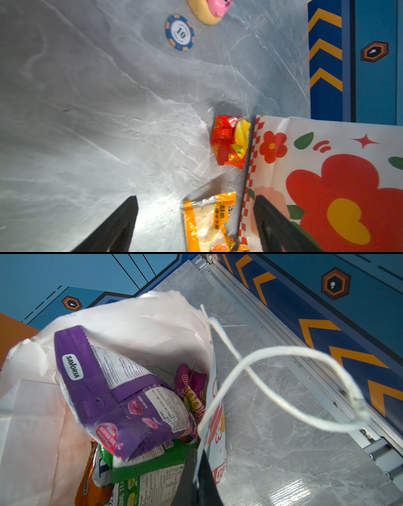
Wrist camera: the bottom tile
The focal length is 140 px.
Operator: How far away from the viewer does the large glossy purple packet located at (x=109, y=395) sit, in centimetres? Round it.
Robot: 11cm
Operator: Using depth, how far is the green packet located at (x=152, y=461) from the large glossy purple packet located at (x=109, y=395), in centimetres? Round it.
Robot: 11cm
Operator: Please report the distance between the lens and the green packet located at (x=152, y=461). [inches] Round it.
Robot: 7in
